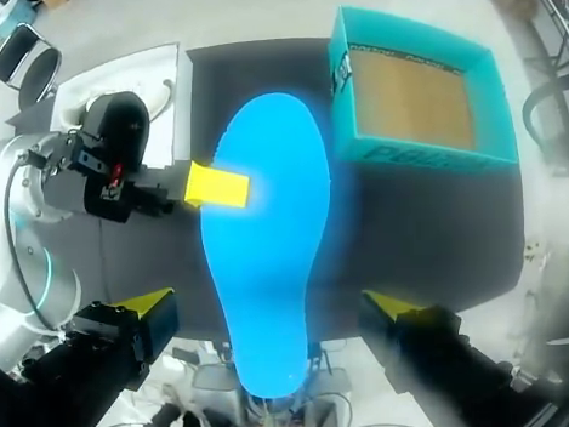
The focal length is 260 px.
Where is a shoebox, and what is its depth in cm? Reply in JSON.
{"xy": [419, 90], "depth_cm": 50.8}
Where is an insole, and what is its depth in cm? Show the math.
Location: (268, 237)
Opposite edges: (202, 236), (317, 251)
Span in pixels = √((317 - 202)² + (251 - 236)²) = 116 px
True span ≈ 8.0 cm
Depth = focal length × true span / span in pixels = 260 × 8.0 / 116 = 17.9 cm
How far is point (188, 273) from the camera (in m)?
0.53
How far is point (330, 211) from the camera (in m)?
0.52
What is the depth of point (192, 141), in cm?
53.4
